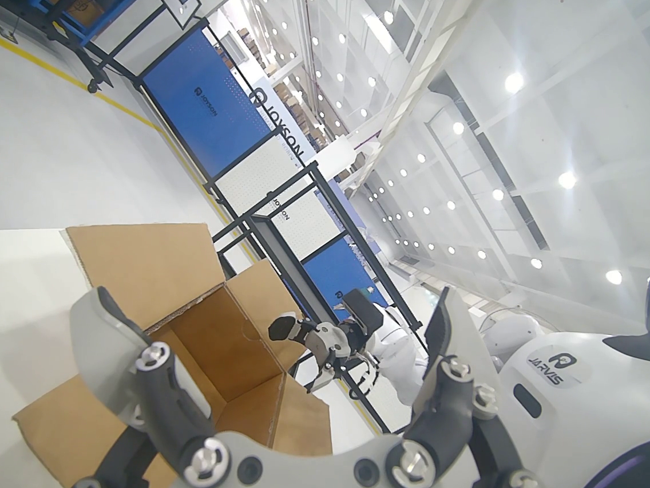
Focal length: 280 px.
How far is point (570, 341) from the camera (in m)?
0.407
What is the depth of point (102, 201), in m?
1.543
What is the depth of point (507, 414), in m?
0.422
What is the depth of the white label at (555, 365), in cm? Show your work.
Real size: about 8.1 cm
Endpoints: (536, 350), (579, 384)
Apparent size = sqrt((579 - 536)^2 + (384 - 350)^2) = 55 px
Distance = focal length * real size / apparent size = 280 * 8.1 / 55 = 41.2 cm
